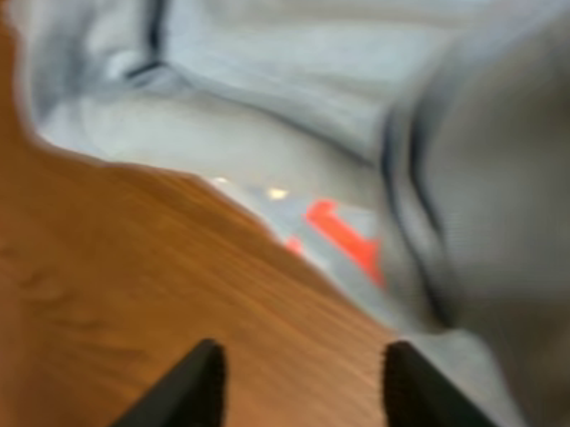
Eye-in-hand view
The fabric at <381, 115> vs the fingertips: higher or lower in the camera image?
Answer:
higher
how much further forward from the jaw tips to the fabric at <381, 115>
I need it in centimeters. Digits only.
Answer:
4.8
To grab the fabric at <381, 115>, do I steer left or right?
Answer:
right
